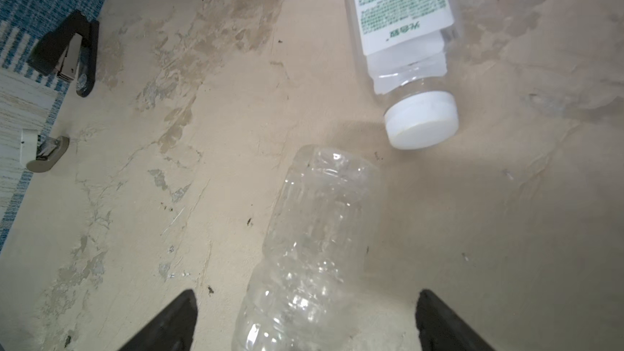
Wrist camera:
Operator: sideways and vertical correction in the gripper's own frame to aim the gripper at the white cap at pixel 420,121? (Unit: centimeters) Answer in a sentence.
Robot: It's 6.4 cm right and 5.0 cm up in the gripper's frame.
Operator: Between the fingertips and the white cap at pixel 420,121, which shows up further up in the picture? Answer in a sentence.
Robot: The white cap at pixel 420,121 is further up in the picture.
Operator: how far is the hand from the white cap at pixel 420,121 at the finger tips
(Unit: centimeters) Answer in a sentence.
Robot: Distance is 10.6 cm.
